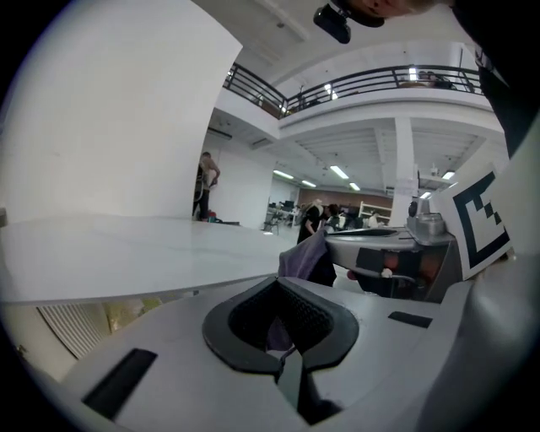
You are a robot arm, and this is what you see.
The camera sees the spot at pixel (354, 121) at a depth of 1.51 metres.
From the camera's viewpoint, the closer of the spot at pixel (293, 124) and the spot at pixel (311, 121) is the spot at pixel (311, 121).
The spot at pixel (293, 124) lies at a distance from the spot at pixel (236, 181) of about 2.27 metres.
Between the spot at pixel (257, 110) and the spot at pixel (231, 209), the one lying at greater depth is the spot at pixel (231, 209).
The depth of the spot at pixel (236, 181) is 3.76 metres.
The spot at pixel (311, 121) and the spot at pixel (354, 121) sit about 0.86 metres from each other.
The vector from the spot at pixel (257, 110) to the spot at pixel (329, 110) has a length of 1.45 metres.
